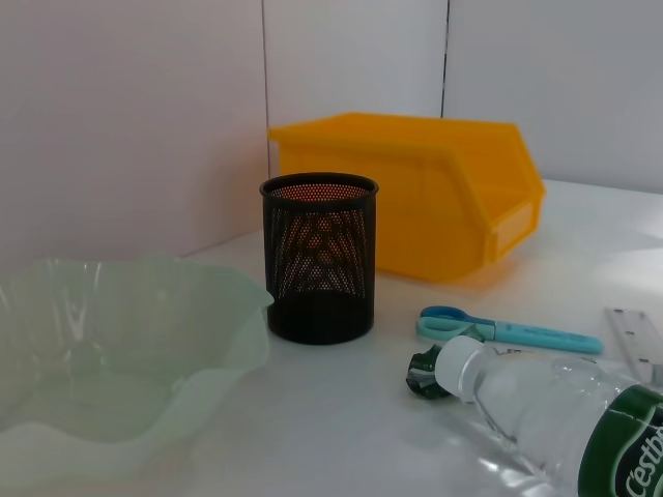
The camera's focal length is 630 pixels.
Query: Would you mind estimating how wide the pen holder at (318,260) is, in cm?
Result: Something like 7.5 centimetres.
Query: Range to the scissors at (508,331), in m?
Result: Approximately 0.431 metres.
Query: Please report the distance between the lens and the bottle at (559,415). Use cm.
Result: Roughly 26.8 centimetres.
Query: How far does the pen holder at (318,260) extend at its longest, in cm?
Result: I'd put the pen holder at (318,260) at 12.8 centimetres.
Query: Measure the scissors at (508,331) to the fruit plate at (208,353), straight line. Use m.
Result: It's about 0.202 metres.
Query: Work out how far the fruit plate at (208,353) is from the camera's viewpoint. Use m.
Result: The depth is 0.416 metres.
